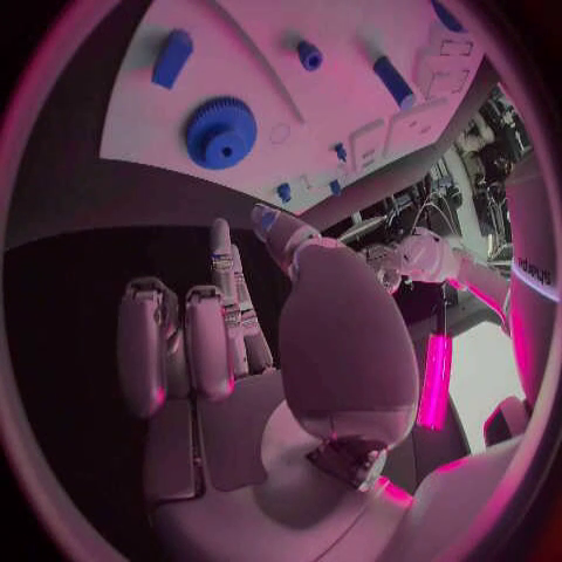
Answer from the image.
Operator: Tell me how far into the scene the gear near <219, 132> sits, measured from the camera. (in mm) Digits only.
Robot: 96
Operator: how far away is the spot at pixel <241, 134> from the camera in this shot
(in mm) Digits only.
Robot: 108
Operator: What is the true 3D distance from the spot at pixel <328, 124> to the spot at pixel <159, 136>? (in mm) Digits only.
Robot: 172
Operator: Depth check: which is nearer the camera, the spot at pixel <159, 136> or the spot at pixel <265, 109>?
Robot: spot at pixel <159, 136>
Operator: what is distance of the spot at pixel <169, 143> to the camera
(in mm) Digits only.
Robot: 95
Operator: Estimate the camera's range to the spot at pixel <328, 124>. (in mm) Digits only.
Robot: 143
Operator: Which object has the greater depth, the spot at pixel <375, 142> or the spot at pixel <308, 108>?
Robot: spot at pixel <375, 142>
